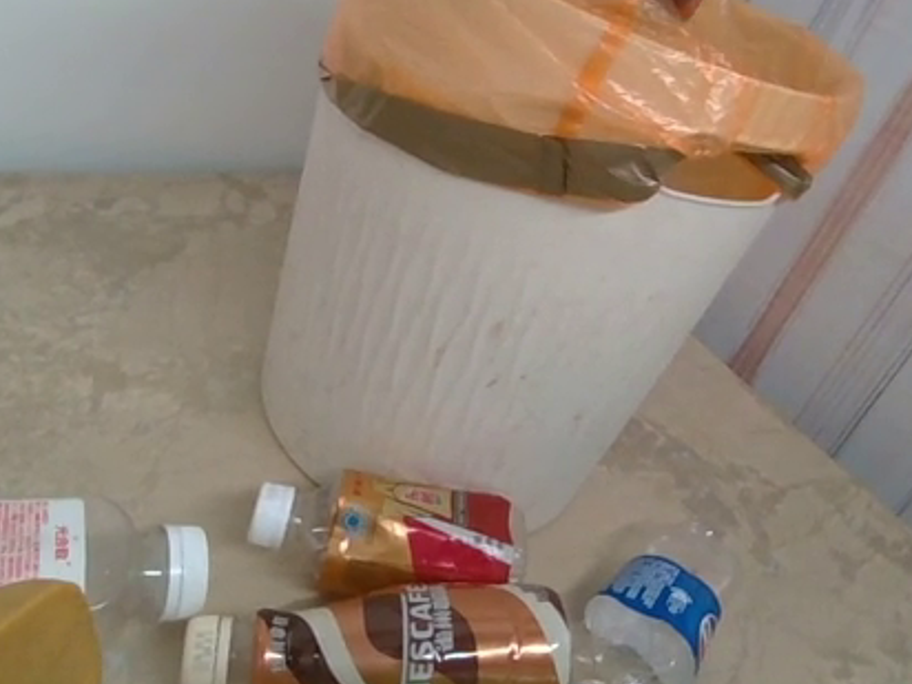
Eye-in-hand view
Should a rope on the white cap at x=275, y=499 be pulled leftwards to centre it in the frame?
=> no
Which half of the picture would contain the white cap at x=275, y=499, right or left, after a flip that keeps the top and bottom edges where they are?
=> right
